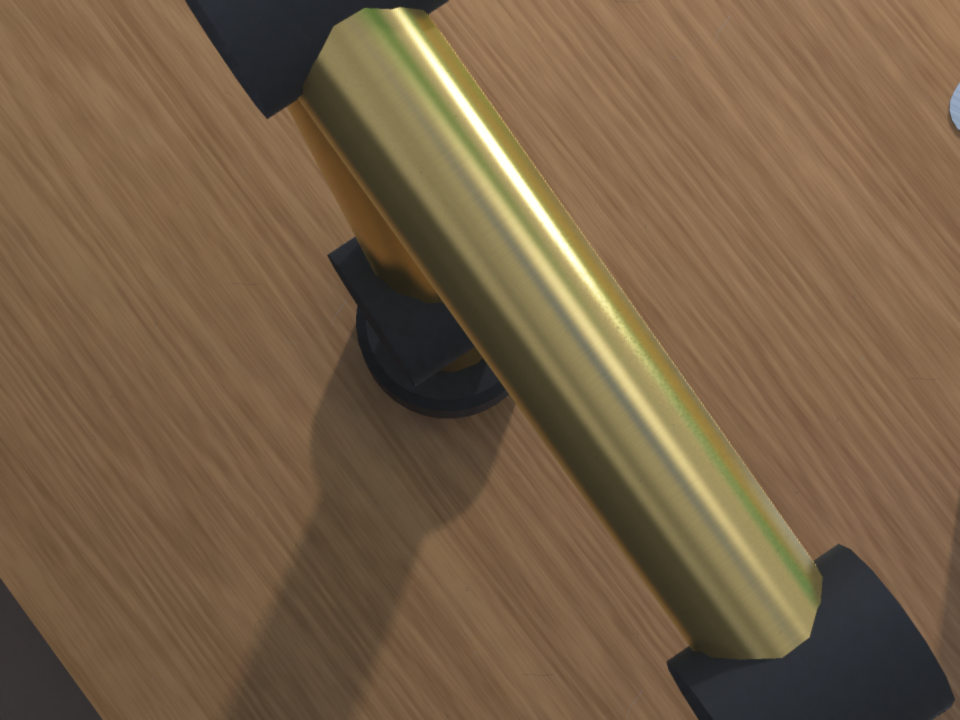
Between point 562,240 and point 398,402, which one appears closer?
point 562,240

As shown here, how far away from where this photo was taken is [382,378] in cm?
84.5

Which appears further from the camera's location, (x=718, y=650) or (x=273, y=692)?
(x=273, y=692)

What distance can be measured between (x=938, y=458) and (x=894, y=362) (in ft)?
0.138

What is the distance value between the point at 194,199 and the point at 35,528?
0.479 feet

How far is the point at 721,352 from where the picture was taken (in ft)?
2.884

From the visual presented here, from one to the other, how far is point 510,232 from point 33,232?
36.8 centimetres

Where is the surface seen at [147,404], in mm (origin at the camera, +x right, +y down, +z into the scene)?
(-133, 18, 876)

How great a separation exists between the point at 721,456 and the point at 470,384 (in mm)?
267

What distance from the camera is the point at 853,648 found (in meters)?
0.581

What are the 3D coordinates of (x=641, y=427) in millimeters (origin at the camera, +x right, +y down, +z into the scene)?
(42, 18, 576)

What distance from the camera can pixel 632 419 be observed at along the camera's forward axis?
57.5cm

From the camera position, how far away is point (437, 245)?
572 millimetres

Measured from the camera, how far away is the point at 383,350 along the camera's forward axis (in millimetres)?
844

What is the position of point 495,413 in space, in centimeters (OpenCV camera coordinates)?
(0.6, 2.1, 87.6)

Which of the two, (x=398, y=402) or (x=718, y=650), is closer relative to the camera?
(x=718, y=650)

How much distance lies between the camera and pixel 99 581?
867mm

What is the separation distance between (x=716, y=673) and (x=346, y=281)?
0.211m

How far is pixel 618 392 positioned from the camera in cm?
57.4

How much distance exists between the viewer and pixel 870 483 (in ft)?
2.862

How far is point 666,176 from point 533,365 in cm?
32.8
